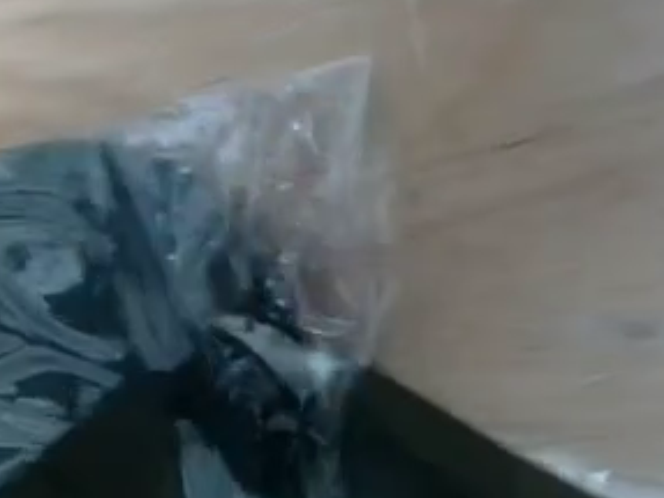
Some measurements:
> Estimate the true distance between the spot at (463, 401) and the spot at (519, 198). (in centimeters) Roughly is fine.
3 cm.
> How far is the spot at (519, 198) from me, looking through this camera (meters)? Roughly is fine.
0.10 m.
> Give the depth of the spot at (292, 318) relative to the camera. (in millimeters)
102 mm.
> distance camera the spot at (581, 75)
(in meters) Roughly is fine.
0.09 m.
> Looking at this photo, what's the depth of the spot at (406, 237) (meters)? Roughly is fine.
0.10 m.
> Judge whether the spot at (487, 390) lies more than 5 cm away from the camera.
Yes.
